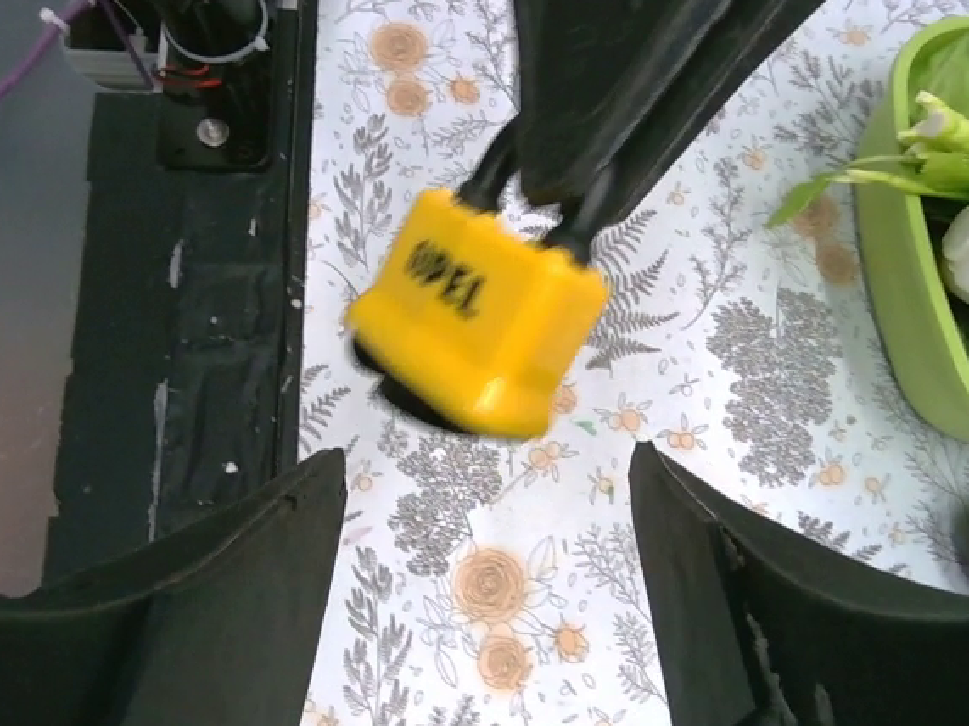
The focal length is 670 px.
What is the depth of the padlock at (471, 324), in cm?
12.4
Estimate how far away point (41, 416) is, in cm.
37.4
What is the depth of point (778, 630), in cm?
7.4
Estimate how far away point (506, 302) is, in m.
0.117
